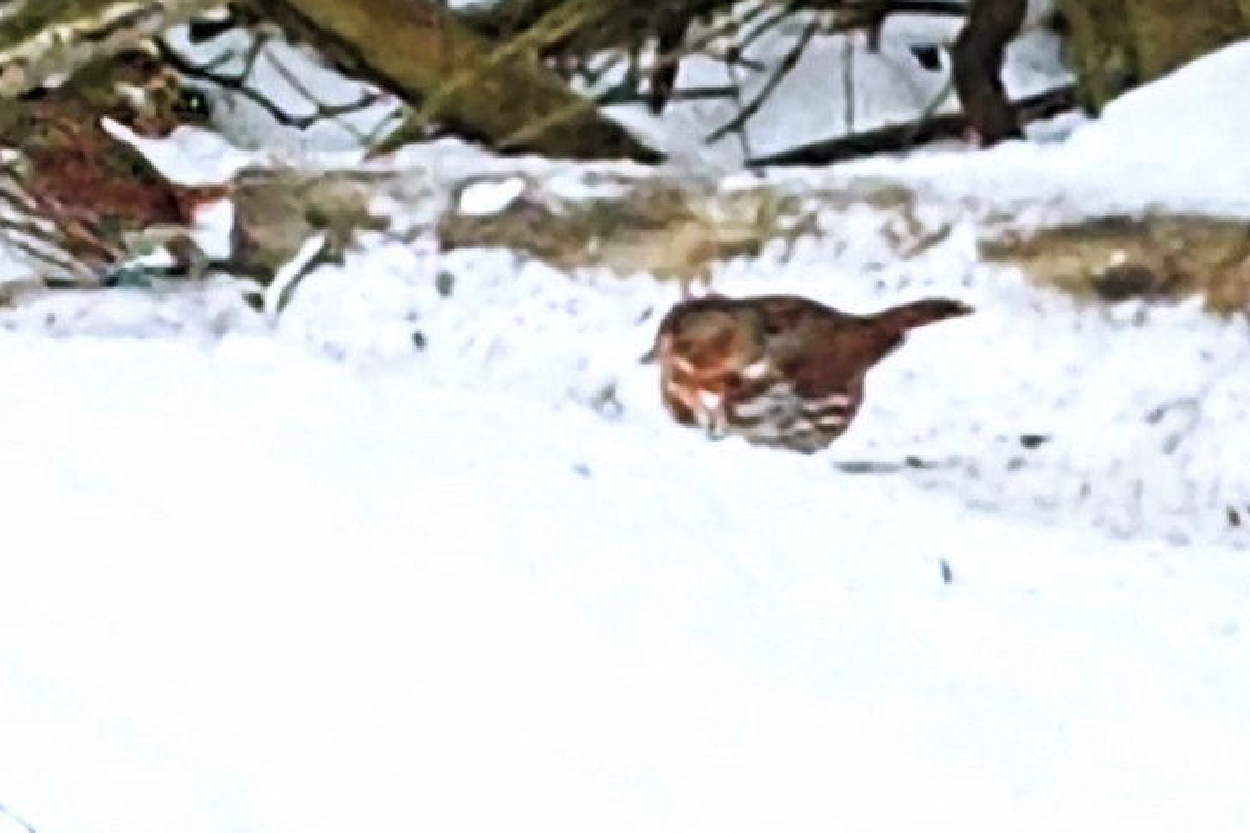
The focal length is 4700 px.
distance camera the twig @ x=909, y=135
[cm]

307.0 centimetres

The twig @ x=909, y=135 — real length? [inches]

8.6 inches

